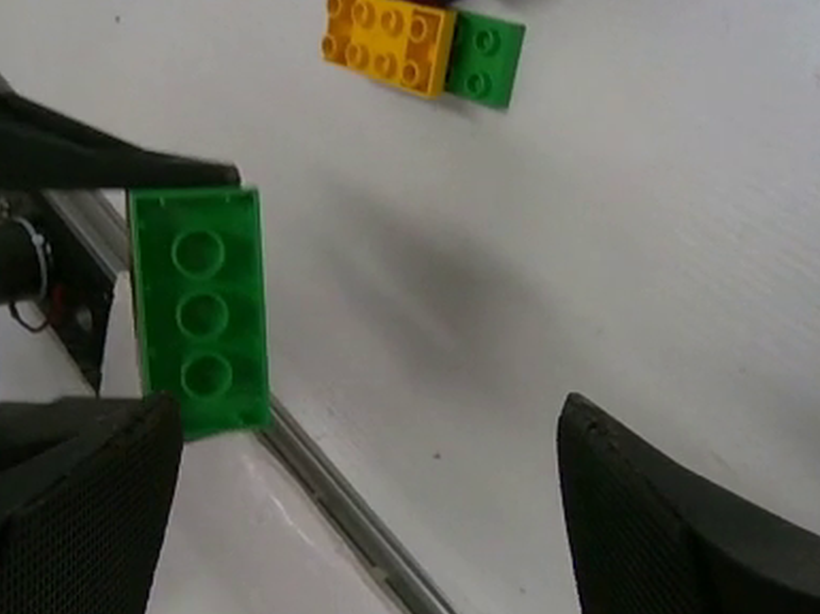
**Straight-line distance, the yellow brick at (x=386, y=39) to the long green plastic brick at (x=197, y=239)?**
roughly 5.9 inches

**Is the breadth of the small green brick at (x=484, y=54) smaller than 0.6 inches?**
nope

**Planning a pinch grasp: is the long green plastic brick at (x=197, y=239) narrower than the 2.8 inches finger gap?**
yep

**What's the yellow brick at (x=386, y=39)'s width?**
roughly 1.2 inches

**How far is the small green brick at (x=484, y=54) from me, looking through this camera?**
roughly 12.3 inches

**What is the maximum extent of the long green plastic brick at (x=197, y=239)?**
roughly 2.5 inches

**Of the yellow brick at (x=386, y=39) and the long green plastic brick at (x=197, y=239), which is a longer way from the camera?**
the yellow brick

